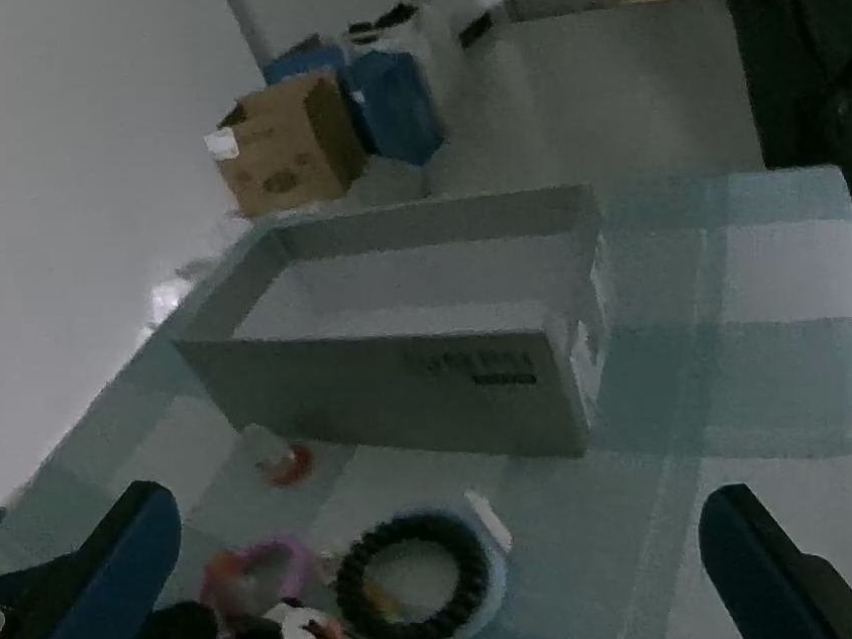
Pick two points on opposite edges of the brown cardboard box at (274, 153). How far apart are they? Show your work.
True span ≈ 28.8 cm
Edges: (222, 174), (350, 123)
Apparent span = √((350 − 222)² + (174 − 123)²) = 138 px
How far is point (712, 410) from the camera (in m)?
0.215
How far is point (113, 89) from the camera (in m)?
1.057
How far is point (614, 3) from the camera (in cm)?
224.4
